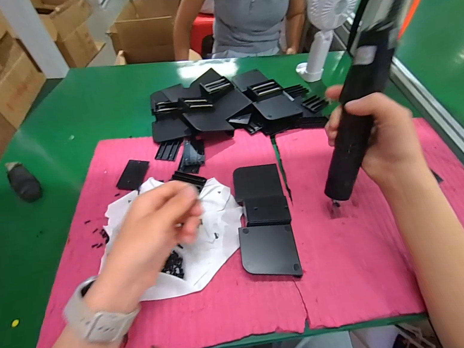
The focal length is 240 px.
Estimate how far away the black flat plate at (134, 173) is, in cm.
38.8
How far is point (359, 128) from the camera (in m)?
0.27
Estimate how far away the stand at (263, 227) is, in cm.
33.5
